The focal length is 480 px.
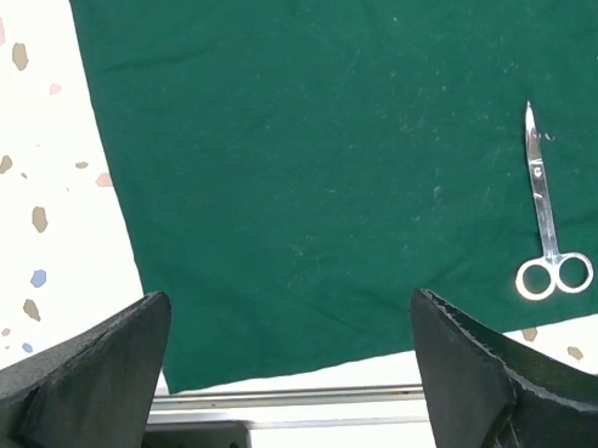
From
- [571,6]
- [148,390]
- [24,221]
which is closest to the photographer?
[148,390]

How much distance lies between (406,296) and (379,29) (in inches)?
7.35

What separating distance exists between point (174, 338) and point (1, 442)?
295 millimetres

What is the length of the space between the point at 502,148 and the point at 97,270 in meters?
0.307

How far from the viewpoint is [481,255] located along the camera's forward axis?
0.328 m

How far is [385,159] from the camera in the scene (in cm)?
32.8

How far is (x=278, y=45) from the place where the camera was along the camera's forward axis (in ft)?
1.073

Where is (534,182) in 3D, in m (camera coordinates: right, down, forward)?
(0.163, -0.029, 0.320)

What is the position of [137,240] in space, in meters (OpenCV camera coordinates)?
(-0.118, 0.012, 0.353)

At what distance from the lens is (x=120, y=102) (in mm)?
342

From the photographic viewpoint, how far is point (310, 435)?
0.358 meters

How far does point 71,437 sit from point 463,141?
297 millimetres

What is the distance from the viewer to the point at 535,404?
0.067 meters

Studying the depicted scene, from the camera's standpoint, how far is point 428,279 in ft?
1.092

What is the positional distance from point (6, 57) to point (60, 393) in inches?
13.69

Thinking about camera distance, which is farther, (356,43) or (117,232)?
(117,232)

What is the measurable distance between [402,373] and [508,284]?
0.100 m

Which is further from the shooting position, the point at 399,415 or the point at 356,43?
the point at 399,415

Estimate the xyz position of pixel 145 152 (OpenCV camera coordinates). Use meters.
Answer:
(-0.111, -0.052, 0.344)

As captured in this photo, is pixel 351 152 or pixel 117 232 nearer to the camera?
pixel 351 152

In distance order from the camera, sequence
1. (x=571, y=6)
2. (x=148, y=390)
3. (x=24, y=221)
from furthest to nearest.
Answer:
(x=24, y=221), (x=571, y=6), (x=148, y=390)

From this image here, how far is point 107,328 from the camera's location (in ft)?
0.370

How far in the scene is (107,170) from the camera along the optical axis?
0.351m
